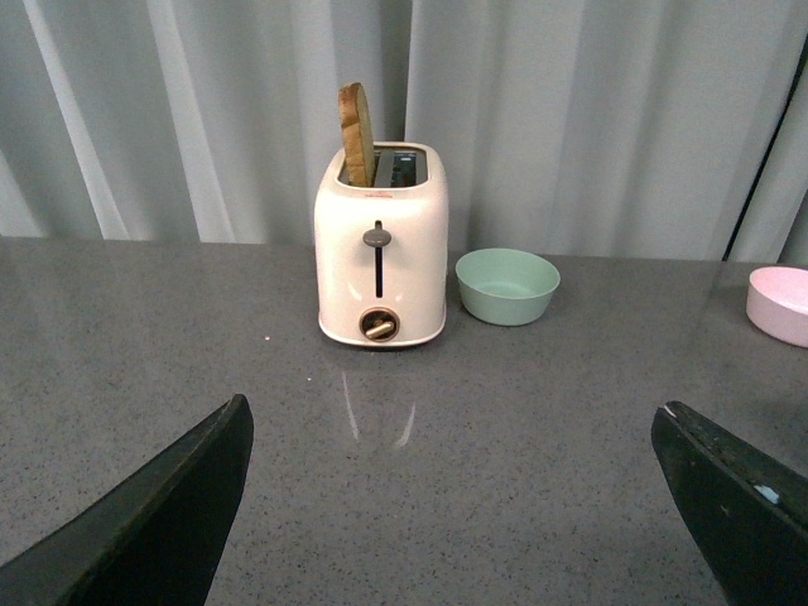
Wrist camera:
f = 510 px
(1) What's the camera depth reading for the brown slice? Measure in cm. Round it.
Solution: 48 centimetres
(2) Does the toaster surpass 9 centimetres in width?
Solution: yep
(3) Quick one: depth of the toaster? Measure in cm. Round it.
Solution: 43 centimetres
